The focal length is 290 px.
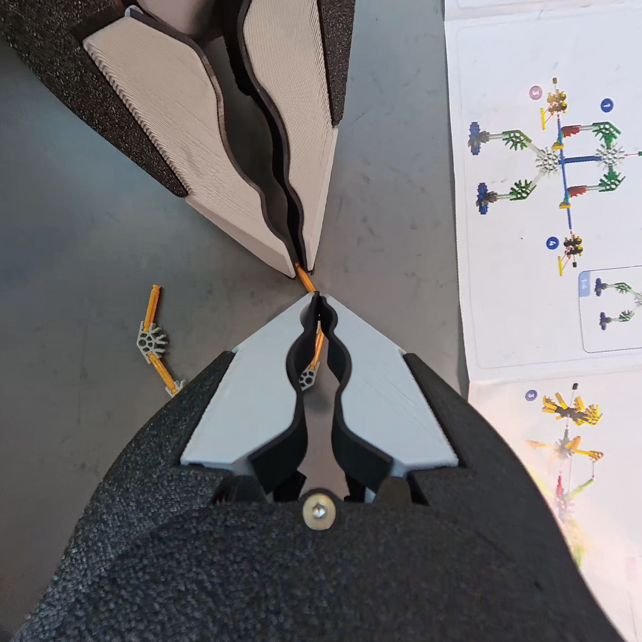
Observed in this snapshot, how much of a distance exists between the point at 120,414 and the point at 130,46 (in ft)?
0.532

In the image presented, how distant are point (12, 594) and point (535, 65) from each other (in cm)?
41.3

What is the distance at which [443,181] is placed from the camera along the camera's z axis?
15.6 centimetres

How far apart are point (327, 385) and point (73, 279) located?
0.150 metres

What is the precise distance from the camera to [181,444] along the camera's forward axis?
0.066 meters

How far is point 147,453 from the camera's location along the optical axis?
64 mm

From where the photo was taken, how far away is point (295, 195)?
0.384 feet

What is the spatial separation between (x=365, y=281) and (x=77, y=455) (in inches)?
7.44

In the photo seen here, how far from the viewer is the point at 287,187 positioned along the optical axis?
114 millimetres

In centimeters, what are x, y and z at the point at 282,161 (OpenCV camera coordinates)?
(-1.4, -6.0, 10.9)

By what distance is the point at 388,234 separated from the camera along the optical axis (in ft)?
0.516

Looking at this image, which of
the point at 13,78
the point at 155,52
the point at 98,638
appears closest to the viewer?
the point at 98,638

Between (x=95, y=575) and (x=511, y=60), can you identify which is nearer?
(x=95, y=575)

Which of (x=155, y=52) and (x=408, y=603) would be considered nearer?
(x=408, y=603)

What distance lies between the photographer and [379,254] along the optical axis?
158 mm

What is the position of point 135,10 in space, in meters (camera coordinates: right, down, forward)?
(-0.045, -0.076, 0.072)

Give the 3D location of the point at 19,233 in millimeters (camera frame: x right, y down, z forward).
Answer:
(-161, -46, 153)

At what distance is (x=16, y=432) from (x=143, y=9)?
0.677 ft

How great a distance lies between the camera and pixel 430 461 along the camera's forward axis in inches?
2.51

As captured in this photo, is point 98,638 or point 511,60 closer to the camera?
point 98,638

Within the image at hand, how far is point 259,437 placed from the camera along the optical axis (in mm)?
68

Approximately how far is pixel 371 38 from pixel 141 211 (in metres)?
0.150

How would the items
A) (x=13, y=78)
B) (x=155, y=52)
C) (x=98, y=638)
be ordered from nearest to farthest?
1. (x=98, y=638)
2. (x=155, y=52)
3. (x=13, y=78)
